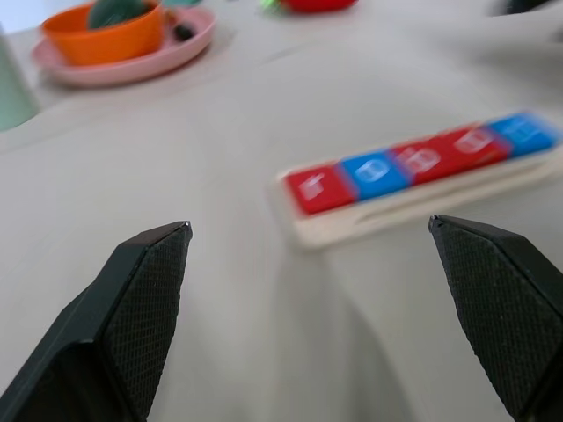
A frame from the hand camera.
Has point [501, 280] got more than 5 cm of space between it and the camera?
yep
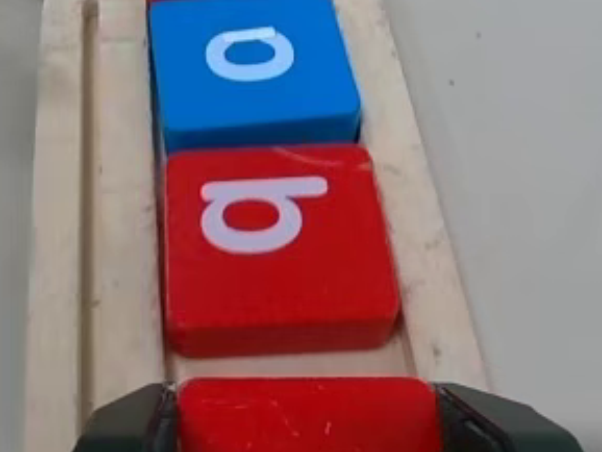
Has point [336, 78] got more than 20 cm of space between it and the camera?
nope
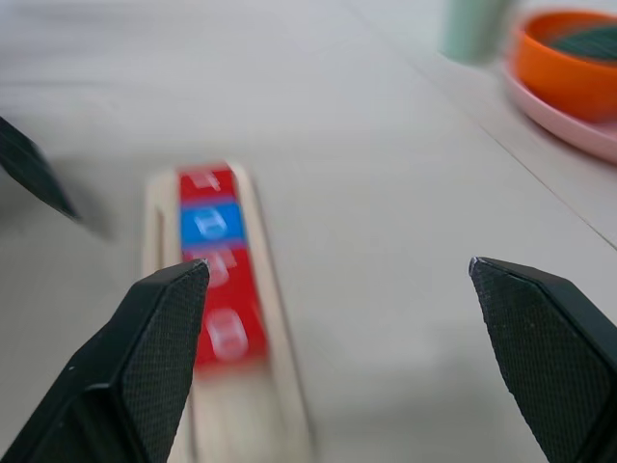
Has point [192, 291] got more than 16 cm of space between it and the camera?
nope
